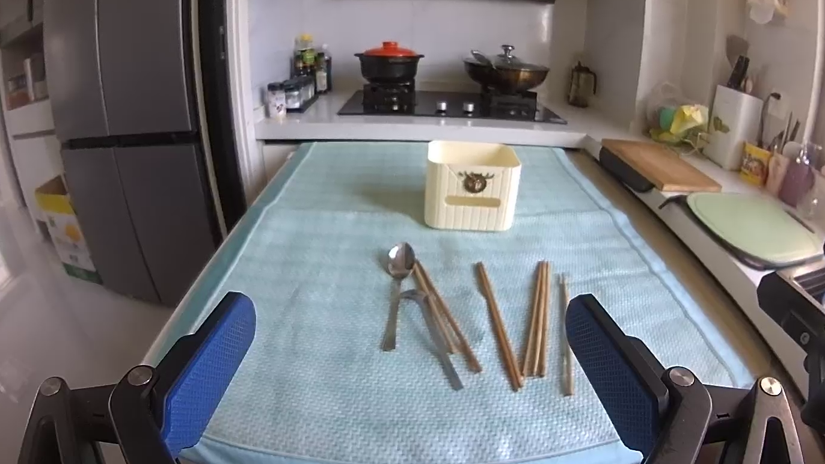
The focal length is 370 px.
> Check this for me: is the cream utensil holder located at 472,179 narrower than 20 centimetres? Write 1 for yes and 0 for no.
1
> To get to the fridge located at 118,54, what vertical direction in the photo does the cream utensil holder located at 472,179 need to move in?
Up
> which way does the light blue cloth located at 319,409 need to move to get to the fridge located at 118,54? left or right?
Left
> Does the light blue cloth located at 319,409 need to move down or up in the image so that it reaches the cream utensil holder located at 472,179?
Up
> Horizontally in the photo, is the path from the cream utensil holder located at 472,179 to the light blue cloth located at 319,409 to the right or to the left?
Left
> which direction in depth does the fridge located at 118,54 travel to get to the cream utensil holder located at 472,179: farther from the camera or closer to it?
Closer
